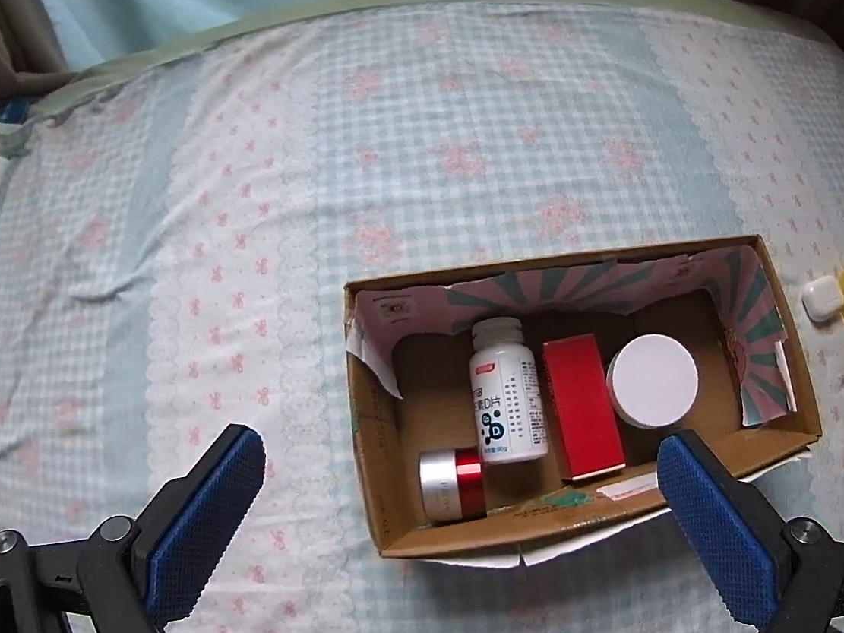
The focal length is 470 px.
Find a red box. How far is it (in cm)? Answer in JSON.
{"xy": [591, 441], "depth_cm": 31.5}
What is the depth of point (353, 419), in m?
0.26
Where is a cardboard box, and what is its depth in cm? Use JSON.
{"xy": [396, 514], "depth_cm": 27.8}
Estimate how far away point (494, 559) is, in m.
0.24
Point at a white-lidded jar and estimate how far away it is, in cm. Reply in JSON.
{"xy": [510, 428], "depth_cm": 31.1}
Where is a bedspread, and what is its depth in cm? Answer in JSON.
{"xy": [173, 232], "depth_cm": 41.6}
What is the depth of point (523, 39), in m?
0.51
